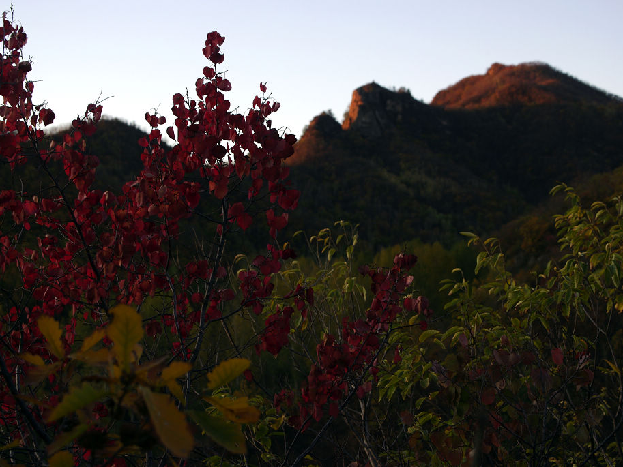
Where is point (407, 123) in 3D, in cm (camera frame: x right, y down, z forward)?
(961, -1113, 5113)

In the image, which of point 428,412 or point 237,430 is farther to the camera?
point 428,412

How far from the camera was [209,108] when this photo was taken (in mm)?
1840

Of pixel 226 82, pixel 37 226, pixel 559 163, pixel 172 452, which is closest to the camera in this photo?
pixel 172 452

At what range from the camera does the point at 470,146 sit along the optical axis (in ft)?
157

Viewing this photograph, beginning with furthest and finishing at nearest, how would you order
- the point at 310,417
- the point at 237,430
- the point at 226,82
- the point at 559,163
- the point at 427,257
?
the point at 559,163
the point at 427,257
the point at 310,417
the point at 226,82
the point at 237,430

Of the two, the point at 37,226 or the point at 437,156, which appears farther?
the point at 437,156

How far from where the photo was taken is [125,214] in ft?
5.85

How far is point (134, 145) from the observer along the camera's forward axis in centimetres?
3229

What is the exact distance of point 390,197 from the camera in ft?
116

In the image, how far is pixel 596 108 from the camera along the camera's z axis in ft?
163

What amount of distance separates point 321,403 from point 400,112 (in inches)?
2056

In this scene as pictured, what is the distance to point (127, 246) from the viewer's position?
1681mm

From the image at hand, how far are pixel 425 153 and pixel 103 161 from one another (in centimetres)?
2827

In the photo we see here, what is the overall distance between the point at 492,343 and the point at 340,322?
1.05m

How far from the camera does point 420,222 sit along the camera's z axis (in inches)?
1278

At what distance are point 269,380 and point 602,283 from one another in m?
10.0

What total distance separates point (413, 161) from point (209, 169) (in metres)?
43.2

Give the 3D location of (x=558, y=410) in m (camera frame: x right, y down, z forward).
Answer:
(1.28, 0.92, 2.64)

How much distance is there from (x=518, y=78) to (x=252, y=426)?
70.1 meters

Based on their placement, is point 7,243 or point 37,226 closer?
point 7,243

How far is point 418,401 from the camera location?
250 cm

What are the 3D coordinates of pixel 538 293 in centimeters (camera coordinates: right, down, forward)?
(119, 31, 267)
